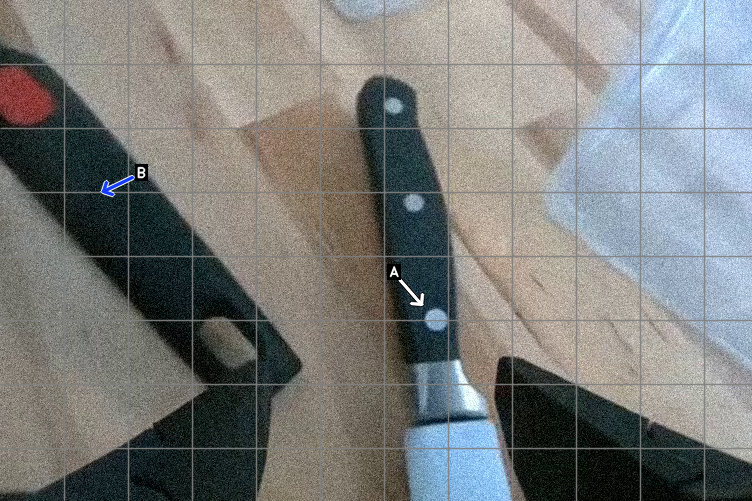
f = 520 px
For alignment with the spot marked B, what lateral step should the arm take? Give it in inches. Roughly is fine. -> 3 inches left or so.
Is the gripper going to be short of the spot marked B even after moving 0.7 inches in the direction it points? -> Yep
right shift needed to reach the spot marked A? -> Yep
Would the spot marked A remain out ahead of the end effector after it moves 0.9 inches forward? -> Yep
